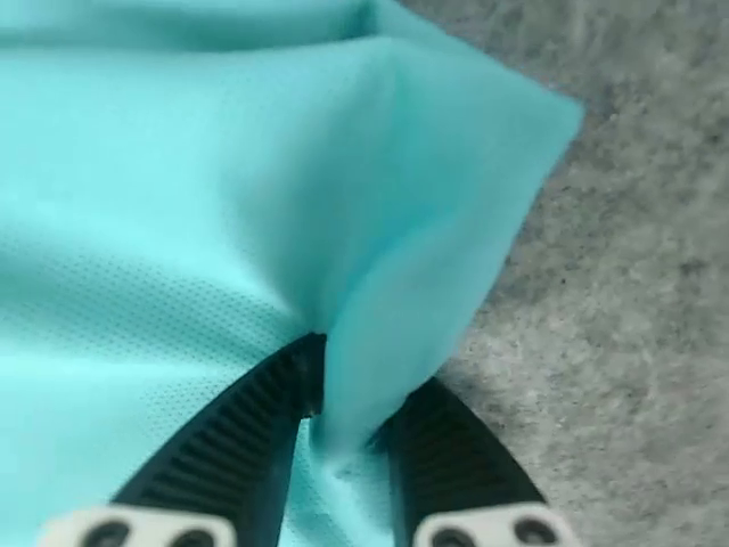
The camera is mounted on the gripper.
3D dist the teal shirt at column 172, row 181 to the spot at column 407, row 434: 73 millimetres
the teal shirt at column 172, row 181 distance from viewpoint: 113 millimetres
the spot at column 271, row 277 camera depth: 122 millimetres
